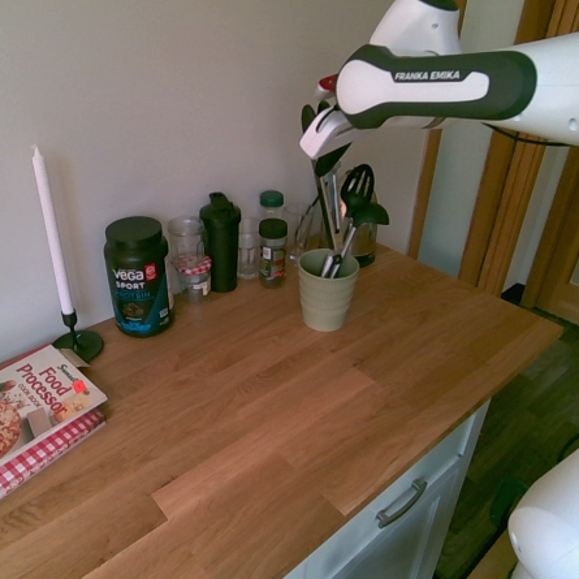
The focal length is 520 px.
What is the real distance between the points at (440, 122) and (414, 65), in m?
0.138
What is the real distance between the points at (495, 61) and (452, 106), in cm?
5.5
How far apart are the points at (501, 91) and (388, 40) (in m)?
0.249
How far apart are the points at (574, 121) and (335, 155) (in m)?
0.444
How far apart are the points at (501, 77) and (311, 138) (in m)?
0.335
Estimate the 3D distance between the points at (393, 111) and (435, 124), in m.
0.113
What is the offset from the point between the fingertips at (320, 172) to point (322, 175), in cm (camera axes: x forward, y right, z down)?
-1.2, 0.0, 0.7
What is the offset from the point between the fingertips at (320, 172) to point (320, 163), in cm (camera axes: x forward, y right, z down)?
-2.7, -0.5, -1.1
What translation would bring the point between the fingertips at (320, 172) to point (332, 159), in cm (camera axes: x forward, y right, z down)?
-5.3, 1.1, -1.3
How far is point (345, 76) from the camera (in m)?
0.646
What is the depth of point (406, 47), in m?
0.685
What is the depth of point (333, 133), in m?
0.783
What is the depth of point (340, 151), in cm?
89.2
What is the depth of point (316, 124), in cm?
78.3
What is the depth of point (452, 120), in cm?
68.0
